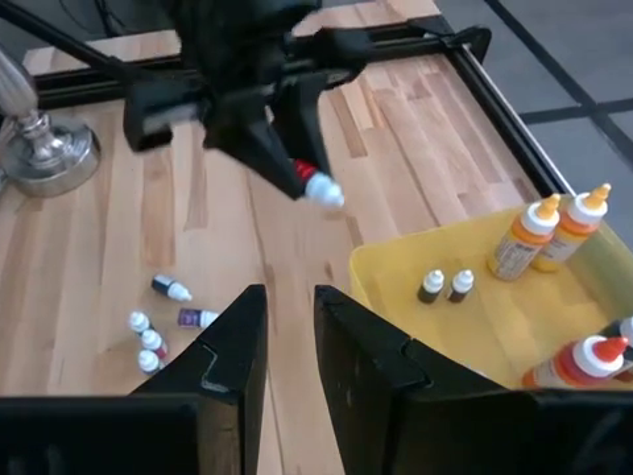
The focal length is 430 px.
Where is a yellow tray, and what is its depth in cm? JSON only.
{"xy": [501, 330], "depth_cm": 42.7}
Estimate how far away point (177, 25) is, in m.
0.294
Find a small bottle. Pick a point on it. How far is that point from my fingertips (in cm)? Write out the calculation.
Where the fingertips would meet: at (298, 307), depth ~ 10.9 cm
Small bottle: at (528, 236), depth ~ 39.8 cm
Forward = object depth - fingertip depth = 39.8 - 10.9 = 28.9 cm
Right of the fingertips ~ 24.4 cm
Down from the fingertips ~ -1.6 cm
Total distance = sqrt(forward**2 + right**2 + down**2) = sqrt(28.9**2 + 24.4**2 + (-1.6)**2) = 37.9 cm
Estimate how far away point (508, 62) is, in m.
2.010
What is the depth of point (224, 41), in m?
0.263
